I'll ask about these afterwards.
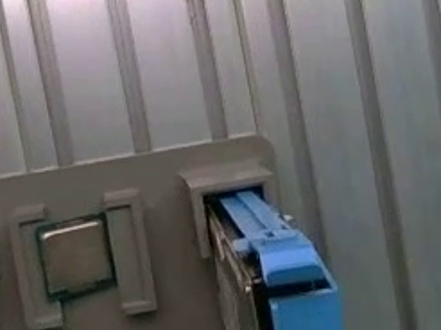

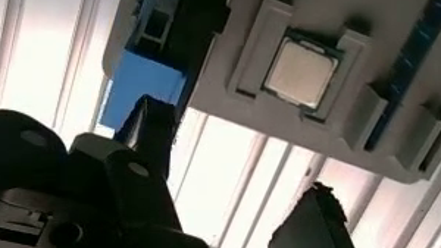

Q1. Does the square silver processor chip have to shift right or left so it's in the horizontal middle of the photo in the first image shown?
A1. right

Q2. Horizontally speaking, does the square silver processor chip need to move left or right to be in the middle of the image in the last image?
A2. left

